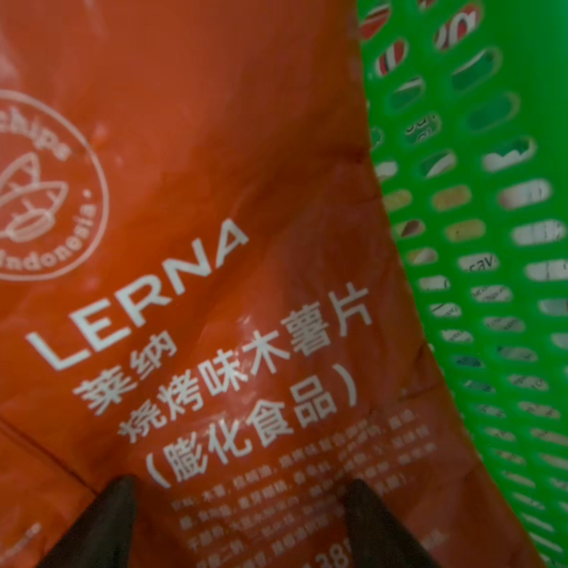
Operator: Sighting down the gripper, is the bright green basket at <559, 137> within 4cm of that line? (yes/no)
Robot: no
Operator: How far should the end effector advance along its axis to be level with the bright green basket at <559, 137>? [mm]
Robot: 5mm
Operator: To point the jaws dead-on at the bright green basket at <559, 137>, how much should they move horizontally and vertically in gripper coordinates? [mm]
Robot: right by 57mm, then up by 85mm
